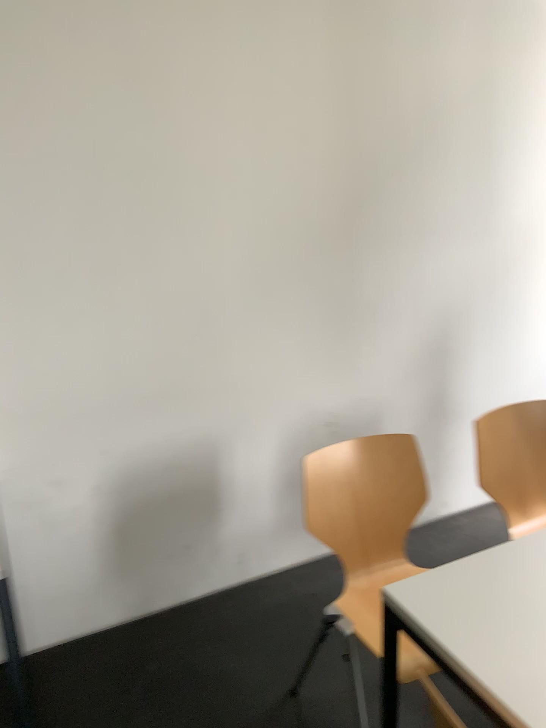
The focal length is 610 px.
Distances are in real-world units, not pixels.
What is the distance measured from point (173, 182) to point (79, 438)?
94 cm

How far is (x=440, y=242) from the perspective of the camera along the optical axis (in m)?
2.62

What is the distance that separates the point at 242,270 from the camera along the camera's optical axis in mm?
2240

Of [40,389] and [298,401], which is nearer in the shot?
[40,389]

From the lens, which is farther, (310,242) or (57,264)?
(310,242)

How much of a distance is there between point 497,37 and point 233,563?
2.45 metres

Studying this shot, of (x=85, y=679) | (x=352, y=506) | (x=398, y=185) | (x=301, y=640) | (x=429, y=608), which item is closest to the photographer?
(x=429, y=608)

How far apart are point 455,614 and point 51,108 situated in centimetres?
176

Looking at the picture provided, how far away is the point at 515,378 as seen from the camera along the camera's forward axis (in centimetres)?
294

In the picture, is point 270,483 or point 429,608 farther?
point 270,483

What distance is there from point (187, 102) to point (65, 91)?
0.39m

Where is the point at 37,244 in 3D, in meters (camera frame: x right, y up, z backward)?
(-0.74, 0.35, -1.90)

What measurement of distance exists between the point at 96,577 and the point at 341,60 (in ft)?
6.95

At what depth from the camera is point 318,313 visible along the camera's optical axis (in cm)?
243

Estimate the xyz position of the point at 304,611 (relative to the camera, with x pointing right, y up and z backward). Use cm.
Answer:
(13, -101, -239)

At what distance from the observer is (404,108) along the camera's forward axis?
239 cm

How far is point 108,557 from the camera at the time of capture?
2260mm

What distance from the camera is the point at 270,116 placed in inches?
84.9

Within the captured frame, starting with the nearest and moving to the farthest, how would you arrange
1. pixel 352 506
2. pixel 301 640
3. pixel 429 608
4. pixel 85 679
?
1. pixel 429 608
2. pixel 352 506
3. pixel 85 679
4. pixel 301 640

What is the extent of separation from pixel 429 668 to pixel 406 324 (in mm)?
1472

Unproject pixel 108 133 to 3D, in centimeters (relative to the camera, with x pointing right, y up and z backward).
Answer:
(-52, 71, -192)

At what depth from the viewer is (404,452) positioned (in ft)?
6.46

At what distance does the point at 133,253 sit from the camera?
2.05 meters
